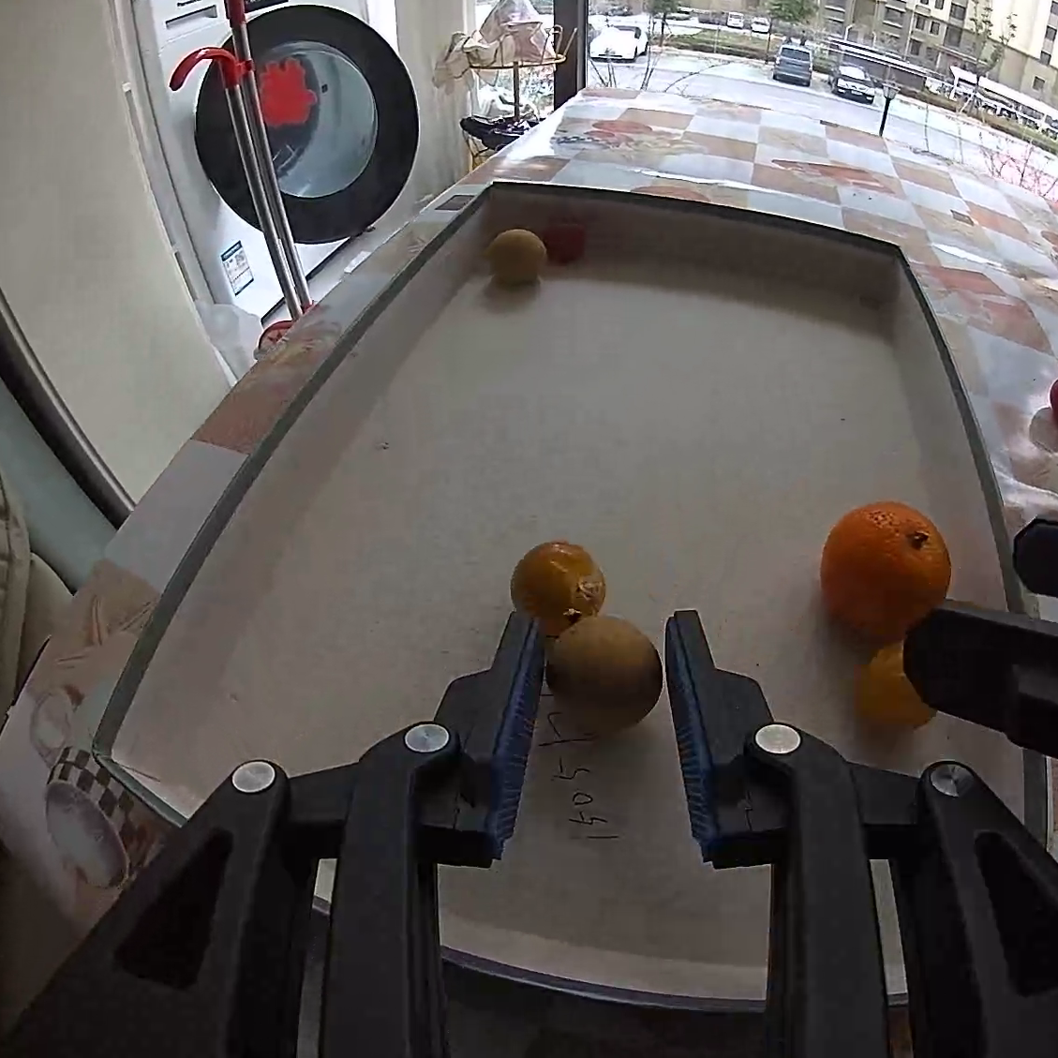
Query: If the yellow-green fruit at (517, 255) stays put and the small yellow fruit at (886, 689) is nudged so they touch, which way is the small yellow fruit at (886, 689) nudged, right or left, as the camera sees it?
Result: left
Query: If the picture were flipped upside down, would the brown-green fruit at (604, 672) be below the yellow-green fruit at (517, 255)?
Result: no
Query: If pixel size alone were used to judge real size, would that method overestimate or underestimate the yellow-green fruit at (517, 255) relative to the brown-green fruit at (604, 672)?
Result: underestimate
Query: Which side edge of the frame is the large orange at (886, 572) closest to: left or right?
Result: right
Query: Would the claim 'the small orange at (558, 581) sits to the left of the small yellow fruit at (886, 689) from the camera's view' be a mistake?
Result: no
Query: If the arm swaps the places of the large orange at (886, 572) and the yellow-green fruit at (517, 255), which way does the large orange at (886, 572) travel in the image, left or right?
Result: left
